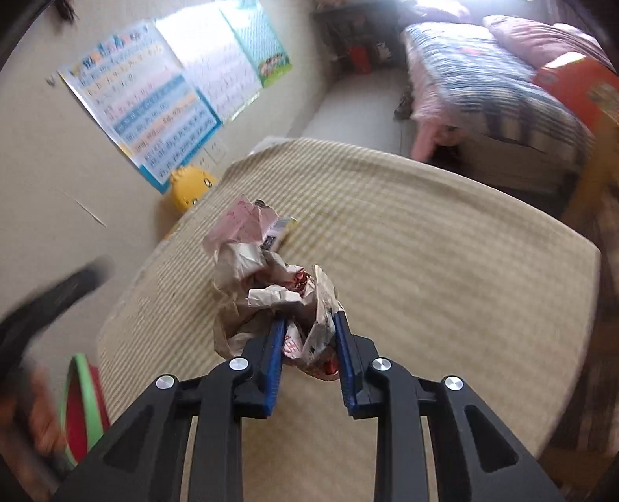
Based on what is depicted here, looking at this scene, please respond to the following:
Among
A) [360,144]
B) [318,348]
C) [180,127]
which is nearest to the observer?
[318,348]

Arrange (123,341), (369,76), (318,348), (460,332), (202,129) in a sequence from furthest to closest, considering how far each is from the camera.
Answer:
1. (369,76)
2. (202,129)
3. (123,341)
4. (460,332)
5. (318,348)

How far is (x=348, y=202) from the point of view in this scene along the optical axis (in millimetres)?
250

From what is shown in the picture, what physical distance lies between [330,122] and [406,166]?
4.227 feet

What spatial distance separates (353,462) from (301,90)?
1.68 m

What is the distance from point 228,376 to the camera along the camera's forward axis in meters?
0.07

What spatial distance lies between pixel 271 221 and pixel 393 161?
0.16 metres

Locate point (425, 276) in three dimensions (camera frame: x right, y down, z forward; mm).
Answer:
(91, 20, 176)

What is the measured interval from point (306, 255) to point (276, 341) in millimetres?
143

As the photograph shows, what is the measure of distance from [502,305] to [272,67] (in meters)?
1.42

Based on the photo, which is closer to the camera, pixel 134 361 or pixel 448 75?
pixel 134 361

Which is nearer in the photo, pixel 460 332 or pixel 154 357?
pixel 460 332

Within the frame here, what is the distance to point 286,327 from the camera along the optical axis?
105mm

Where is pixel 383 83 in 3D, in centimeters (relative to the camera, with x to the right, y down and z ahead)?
(57.6, -131.8, 149.5)

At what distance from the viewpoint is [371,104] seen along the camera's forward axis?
1323 mm

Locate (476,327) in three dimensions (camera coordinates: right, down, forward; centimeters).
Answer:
(12.0, 5.4, 13.7)

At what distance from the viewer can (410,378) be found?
0.06 metres

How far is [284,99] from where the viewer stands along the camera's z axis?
116.4 centimetres

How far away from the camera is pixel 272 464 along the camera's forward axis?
0.13 meters

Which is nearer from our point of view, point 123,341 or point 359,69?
point 123,341

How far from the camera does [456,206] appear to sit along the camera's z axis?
7.76 inches

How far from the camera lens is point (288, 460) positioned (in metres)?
0.13

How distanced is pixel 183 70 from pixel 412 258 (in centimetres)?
95.0
